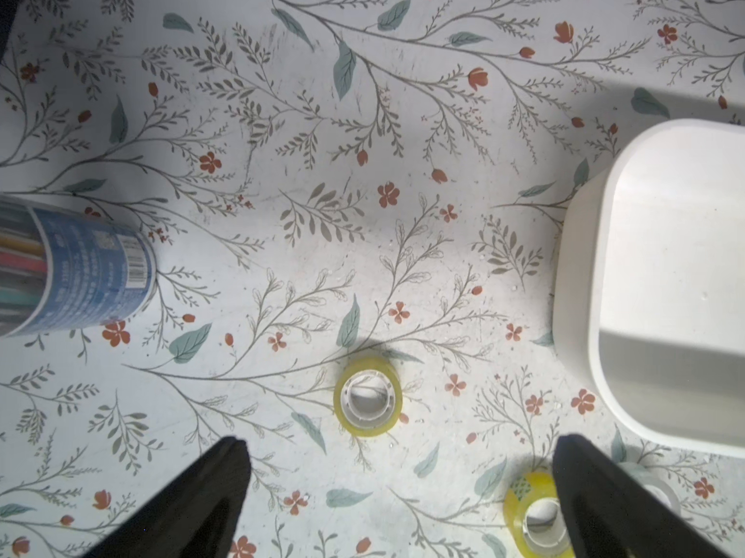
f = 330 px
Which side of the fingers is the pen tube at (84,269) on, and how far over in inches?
left: 6.6 in
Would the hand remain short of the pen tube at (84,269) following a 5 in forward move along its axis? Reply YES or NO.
NO
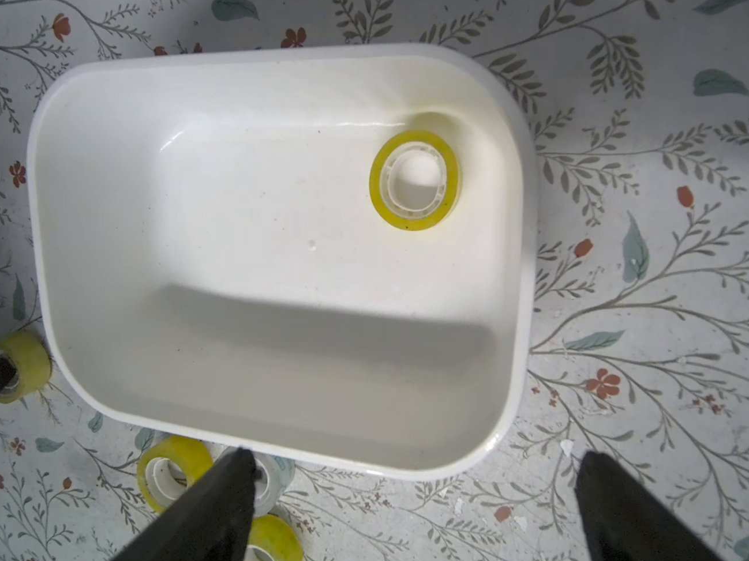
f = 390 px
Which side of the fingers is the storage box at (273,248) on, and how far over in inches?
left: 3.6 in
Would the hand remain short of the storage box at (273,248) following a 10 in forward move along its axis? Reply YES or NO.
NO
